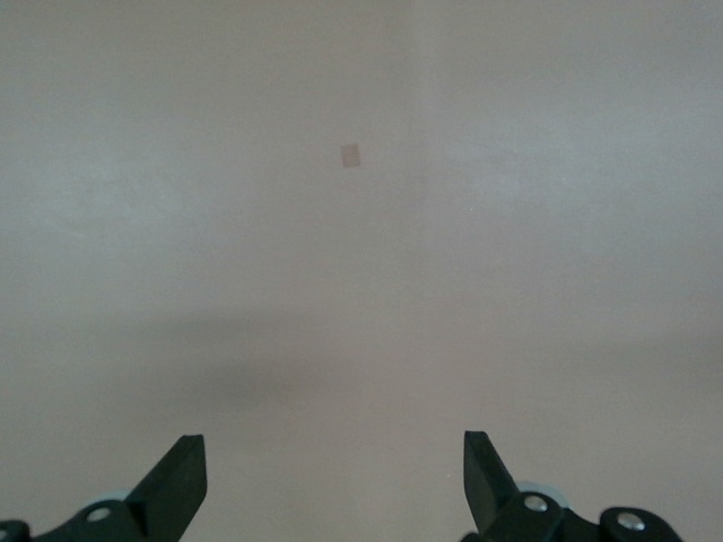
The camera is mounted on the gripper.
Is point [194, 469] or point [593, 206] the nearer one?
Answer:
point [194, 469]
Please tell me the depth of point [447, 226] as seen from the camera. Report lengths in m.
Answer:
0.585
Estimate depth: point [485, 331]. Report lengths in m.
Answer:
0.601
